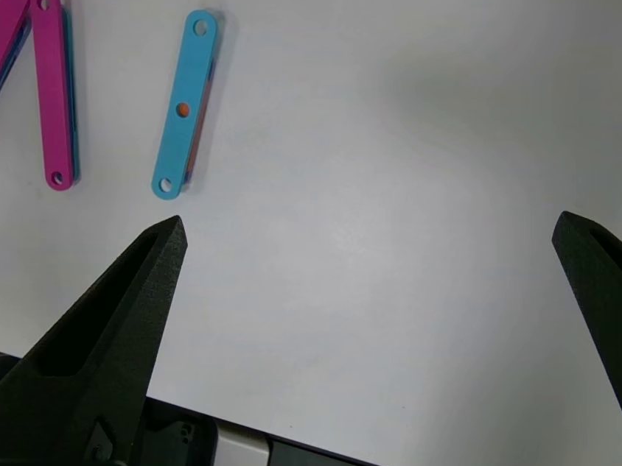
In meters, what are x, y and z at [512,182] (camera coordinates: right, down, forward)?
(0.121, -0.030, 0.283)

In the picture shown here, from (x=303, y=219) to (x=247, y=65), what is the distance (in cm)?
10.2

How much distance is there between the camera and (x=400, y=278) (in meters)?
0.312

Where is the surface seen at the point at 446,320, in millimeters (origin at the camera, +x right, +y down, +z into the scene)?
(90, 58, 310)

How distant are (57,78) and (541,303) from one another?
1.134ft

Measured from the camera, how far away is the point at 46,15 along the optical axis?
0.318 m

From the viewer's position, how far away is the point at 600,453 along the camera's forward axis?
0.303 meters

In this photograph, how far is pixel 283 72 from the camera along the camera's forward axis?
30.3cm

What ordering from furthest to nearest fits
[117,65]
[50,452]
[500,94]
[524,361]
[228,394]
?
[228,394]
[117,65]
[524,361]
[500,94]
[50,452]

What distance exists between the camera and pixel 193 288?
350 millimetres

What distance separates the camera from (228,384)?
1.183 feet

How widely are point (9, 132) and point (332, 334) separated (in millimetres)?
275

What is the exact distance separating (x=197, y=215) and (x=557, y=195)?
232 mm

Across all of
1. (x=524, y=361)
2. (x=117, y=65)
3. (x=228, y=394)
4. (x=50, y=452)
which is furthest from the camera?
(x=228, y=394)

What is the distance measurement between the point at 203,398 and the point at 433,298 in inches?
7.59

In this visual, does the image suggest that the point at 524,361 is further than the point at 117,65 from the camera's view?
No

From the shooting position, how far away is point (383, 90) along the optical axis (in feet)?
0.954

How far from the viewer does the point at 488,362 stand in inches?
12.16

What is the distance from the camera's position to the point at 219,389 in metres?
0.363

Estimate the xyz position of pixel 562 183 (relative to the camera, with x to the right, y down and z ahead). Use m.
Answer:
(0.149, -0.029, 0.277)

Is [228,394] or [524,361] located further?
[228,394]

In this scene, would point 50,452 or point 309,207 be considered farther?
point 309,207

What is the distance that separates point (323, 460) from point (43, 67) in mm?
383
